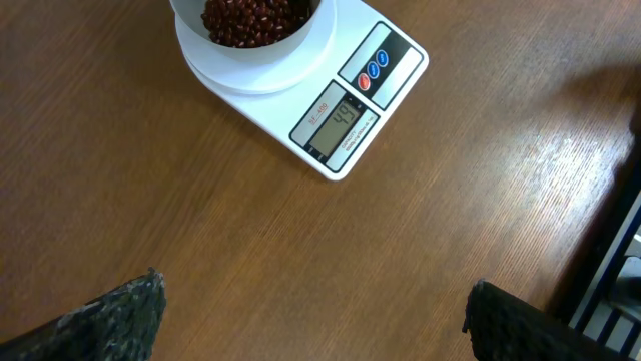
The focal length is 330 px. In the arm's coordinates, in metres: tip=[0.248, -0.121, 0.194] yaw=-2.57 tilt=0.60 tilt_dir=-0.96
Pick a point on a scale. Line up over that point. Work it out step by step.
Scale: pixel (322, 95)
Where the gripper would land: (325, 250)
Error right in the image ~ -0.003 m
Error up in the image ~ 0.139 m
Image right, in the arm's axes = (cos(yaw), sin(yaw)) = (cos(-2.57), sin(-2.57)) = (-0.841, -0.541)
Image up, in the arm's axes = (-sin(yaw), cos(yaw)) = (0.541, -0.841)
Move = error right * image right + error up * image up = -0.003 * (-0.841, -0.541) + 0.139 * (0.541, -0.841) = (0.078, -0.115) m
Goal = tip + move = (0.248, -0.121) + (0.078, -0.115) = (0.326, -0.236) m
Distance to move = sqrt(0.078**2 + (-0.115)**2) = 0.139 m
Lined up to begin with (within 0.02 m)? 0.139 >= 0.02, so no
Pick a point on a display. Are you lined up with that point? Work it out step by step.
Display: pixel (346, 114)
Where the gripper would land: (325, 250)
Error right in the image ~ 0.018 m
Error up in the image ~ 0.123 m
Image right, in the arm's axes = (cos(yaw), sin(yaw)) = (cos(-2.57), sin(-2.57)) = (-0.841, -0.541)
Image up, in the arm's axes = (-sin(yaw), cos(yaw)) = (0.541, -0.841)
Move = error right * image right + error up * image up = 0.018 * (-0.841, -0.541) + 0.123 * (0.541, -0.841) = (0.051, -0.113) m
Goal = tip + move = (0.248, -0.121) + (0.051, -0.113) = (0.299, -0.234) m
Distance to move = sqrt(0.051**2 + (-0.113)**2) = 0.124 m
Lined up (within 0.02 m)? 0.124 >= 0.02, so no
